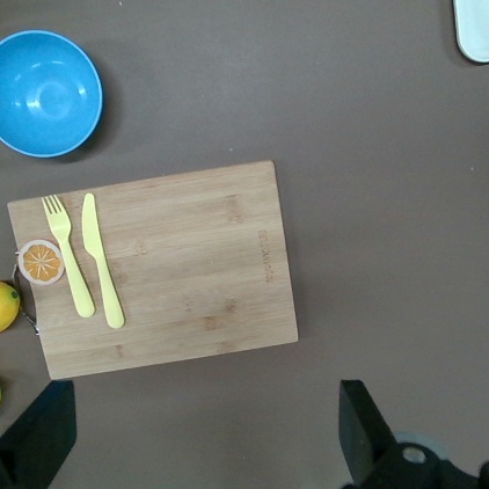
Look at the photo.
**Question:** Set down on a tray, which would leave less free space on it, the cutting board seen at (195, 247) or the orange slice seen at (41, 264)?
A) the orange slice B) the cutting board
**Answer:** B) the cutting board

**Question:** Hit the orange slice seen at (41, 264) sideways toward the farthest side edge of the frame. Which way is that, right or left?
A) right B) left
**Answer:** A) right

**Question:** Left or right: which direction should I push the orange slice seen at (41, 264) to widen its gap from the photo's centre line?
A) left B) right
**Answer:** A) left

**Question:** If you push the pale yellow plastic knife seen at (92, 238) toward the centre of the photo, on which side of it are you, right or left?
A) left B) right
**Answer:** A) left

**Question:** Which would leave more of the scene visible when the robot holds it up to its camera, the orange slice seen at (41, 264) or the cutting board seen at (195, 247)?
A) the cutting board B) the orange slice
**Answer:** B) the orange slice

